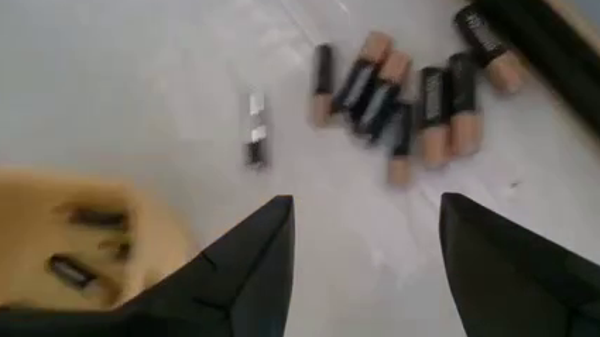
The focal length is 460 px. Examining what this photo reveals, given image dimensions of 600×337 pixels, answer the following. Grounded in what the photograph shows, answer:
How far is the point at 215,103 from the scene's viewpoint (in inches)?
10.28

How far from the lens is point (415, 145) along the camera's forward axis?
22.1 centimetres

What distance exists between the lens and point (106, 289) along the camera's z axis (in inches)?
9.65

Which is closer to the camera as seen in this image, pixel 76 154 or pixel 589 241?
pixel 589 241

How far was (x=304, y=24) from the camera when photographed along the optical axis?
259 millimetres

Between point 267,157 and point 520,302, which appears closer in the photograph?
point 520,302

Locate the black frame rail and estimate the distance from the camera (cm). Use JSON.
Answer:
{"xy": [580, 74], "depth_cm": 19.7}

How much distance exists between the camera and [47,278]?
25.7 centimetres

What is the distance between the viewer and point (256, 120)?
247 millimetres

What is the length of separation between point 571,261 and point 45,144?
0.295 meters

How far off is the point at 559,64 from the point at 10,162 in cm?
31.3

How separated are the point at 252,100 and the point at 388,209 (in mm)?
95

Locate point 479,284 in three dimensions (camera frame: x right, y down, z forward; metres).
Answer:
(0.033, 0.021, 0.083)

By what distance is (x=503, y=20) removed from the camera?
0.708 ft

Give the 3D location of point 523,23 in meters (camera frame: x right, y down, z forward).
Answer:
(0.107, -0.070, 0.210)

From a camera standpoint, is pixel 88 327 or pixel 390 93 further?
pixel 390 93

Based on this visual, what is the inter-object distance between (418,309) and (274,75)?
0.143 metres

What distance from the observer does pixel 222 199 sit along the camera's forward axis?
24.5cm
